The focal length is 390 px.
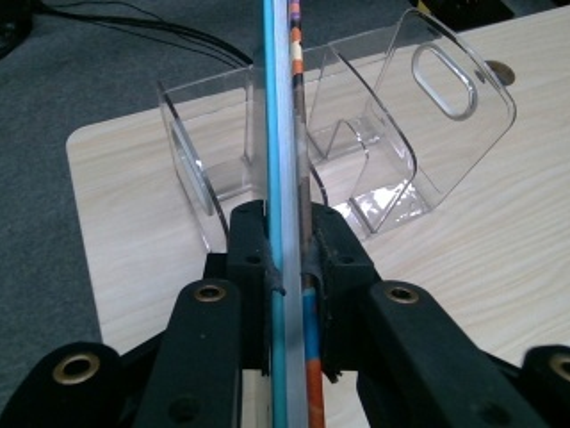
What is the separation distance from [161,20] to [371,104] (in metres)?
1.475

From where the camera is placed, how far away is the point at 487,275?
1.300ft

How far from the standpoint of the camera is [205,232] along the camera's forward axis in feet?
1.249

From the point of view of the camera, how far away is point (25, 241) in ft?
3.269

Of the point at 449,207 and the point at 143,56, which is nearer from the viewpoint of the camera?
the point at 449,207

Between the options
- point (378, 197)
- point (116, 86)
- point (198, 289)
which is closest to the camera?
point (198, 289)

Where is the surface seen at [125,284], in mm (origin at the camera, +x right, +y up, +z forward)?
(-151, -66, 353)

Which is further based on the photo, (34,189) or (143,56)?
(143,56)

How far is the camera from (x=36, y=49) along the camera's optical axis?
53.59 inches

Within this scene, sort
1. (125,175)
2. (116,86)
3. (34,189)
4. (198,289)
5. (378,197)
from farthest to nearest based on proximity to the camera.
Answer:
(116,86), (34,189), (125,175), (378,197), (198,289)

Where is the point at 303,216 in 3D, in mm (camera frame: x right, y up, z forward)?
(4, -1, 94)

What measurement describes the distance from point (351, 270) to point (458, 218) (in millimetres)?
384

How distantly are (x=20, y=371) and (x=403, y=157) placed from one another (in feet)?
3.210

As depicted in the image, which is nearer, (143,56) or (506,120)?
(506,120)

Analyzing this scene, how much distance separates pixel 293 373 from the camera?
0.081 m

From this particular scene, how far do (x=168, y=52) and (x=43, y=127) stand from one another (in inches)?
20.77

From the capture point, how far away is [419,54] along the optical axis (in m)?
0.368

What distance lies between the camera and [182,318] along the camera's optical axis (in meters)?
0.065

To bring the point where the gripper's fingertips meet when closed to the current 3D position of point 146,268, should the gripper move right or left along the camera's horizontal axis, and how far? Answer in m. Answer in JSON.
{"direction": "left", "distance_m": 0.132}

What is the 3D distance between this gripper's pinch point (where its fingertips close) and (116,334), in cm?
28.1

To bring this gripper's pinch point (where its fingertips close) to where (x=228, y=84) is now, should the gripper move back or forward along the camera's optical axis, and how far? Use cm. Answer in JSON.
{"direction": "forward", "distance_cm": 21.7}

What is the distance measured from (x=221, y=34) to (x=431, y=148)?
133.0cm

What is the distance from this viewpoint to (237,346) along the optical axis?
0.060 meters

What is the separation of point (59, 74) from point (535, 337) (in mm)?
1530

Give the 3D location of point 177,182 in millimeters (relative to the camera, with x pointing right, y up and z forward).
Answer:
(-117, 34, 411)

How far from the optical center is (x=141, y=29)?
4.825ft

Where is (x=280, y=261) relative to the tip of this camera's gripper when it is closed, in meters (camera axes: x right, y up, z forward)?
(0.000, -0.003, -0.024)
